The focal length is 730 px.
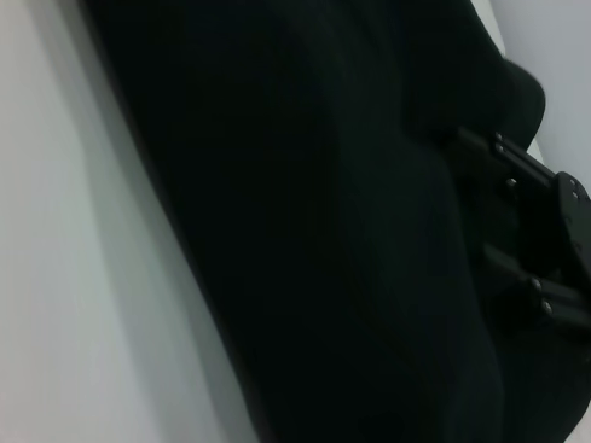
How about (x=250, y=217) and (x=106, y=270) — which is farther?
(x=250, y=217)

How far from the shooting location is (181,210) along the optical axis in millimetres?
200

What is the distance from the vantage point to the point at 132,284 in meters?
0.173

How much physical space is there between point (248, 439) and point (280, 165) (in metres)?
0.074

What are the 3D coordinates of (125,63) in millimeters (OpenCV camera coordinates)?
(-46, -43, 197)

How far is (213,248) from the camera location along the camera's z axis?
20.1 cm

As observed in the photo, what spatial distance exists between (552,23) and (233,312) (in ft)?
2.648

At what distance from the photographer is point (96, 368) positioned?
15.3 cm

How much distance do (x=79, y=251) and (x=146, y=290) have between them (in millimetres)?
23

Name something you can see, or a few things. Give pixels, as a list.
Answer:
- cloth [336,194]

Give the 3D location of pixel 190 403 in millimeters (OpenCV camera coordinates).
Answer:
(-25, 44, 177)

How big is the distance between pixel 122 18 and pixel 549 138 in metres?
0.782

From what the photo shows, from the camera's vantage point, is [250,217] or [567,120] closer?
[250,217]

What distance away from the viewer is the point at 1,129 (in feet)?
0.496

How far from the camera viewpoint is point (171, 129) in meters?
0.198

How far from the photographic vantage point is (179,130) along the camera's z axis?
198 mm

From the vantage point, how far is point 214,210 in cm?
20.0

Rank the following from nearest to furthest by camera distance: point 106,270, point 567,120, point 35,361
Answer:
point 35,361 → point 106,270 → point 567,120
